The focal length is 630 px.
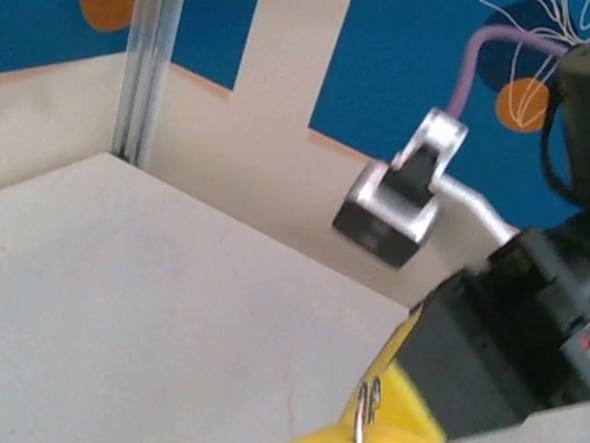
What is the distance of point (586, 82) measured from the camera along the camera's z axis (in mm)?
255

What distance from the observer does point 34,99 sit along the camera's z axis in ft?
2.364

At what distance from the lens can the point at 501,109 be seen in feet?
2.245

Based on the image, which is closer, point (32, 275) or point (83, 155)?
point (32, 275)

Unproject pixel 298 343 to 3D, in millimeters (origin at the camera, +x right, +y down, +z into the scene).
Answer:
(4, 121, 631)

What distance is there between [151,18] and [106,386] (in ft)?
1.586

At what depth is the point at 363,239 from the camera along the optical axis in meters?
0.300

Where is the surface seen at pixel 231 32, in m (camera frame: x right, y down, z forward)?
(-0.078, -0.235, 0.795)

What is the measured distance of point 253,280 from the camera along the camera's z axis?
70.1 cm

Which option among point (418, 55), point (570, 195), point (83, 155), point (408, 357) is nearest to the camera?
point (408, 357)

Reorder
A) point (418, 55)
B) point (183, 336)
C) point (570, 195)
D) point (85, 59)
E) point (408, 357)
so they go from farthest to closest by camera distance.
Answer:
point (85, 59) → point (418, 55) → point (183, 336) → point (570, 195) → point (408, 357)

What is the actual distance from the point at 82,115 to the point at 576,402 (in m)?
0.715

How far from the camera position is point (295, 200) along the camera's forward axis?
835 millimetres

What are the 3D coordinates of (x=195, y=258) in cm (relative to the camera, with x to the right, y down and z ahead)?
(-10.8, 4.0, 70.5)

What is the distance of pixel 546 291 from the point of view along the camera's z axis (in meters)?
0.229

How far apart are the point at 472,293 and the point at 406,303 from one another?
22.11 inches

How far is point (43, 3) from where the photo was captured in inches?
26.31

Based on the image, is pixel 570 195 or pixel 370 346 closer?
pixel 570 195

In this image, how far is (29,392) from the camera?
19.49 inches

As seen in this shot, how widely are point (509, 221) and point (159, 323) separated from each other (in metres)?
0.409

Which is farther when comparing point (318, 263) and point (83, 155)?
point (83, 155)

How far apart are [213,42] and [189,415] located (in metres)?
0.482

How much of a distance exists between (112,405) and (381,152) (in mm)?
424
